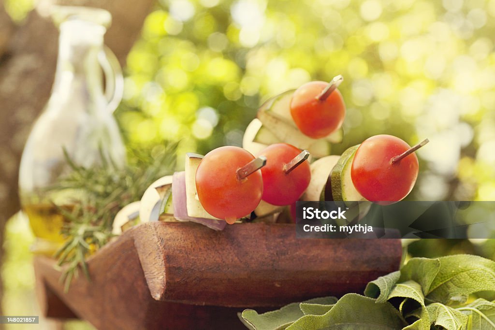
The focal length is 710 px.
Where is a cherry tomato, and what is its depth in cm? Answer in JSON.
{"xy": [227, 184], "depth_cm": 28.9}
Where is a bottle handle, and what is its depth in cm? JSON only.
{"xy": [111, 78], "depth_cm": 59.4}
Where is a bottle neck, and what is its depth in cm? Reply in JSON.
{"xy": [80, 62], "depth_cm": 53.0}
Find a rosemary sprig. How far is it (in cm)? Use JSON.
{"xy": [103, 202], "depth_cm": 41.8}
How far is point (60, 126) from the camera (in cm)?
50.9
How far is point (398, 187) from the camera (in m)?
0.299
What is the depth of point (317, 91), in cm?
33.2
